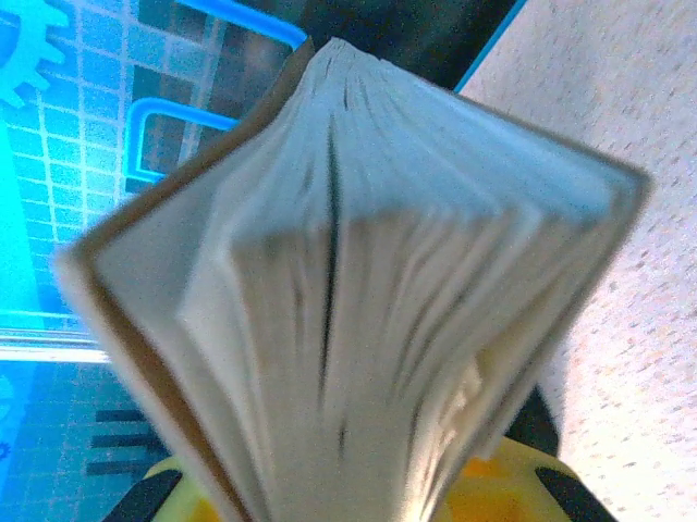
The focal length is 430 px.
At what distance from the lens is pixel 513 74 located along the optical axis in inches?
14.06

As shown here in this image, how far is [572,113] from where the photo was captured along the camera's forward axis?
300 mm

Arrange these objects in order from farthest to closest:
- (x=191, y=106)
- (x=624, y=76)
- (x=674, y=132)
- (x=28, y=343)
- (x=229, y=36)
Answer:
(x=28, y=343), (x=191, y=106), (x=229, y=36), (x=624, y=76), (x=674, y=132)

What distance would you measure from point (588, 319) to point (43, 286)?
723 mm

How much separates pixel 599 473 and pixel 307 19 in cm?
41.0

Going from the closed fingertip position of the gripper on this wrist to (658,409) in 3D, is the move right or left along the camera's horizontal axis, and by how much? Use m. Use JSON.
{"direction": "right", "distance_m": 0.164}

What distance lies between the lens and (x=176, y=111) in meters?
0.436

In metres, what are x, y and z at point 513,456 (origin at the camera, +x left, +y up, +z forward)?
(-0.025, -0.030, 0.066)

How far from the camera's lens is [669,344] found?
0.741 ft

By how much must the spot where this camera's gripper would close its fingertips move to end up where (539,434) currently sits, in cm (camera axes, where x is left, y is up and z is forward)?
(-12.6, -7.9, 19.1)

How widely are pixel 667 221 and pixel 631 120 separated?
0.232ft

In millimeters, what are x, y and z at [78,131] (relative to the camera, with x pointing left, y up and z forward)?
(284, 141, 441)

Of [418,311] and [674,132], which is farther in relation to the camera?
[674,132]

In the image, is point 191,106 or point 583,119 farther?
point 191,106

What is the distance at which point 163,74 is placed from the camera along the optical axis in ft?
1.321

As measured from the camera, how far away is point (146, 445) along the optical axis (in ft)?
2.436

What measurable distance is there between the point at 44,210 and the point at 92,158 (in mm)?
117

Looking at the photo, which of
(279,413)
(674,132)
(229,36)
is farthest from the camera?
(229,36)

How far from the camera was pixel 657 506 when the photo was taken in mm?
221

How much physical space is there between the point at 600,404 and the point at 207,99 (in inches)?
16.73

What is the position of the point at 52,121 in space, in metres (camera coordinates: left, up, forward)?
(0.302, 0.147, 0.429)

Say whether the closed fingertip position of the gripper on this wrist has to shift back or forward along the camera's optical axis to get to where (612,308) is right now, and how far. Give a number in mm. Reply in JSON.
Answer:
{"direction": "forward", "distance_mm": 163}

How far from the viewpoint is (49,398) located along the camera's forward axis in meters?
0.714

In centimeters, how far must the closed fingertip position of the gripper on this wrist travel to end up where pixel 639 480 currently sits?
22.4

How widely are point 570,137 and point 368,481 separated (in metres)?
0.309

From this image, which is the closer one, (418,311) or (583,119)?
(418,311)

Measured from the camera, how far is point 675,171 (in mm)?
235
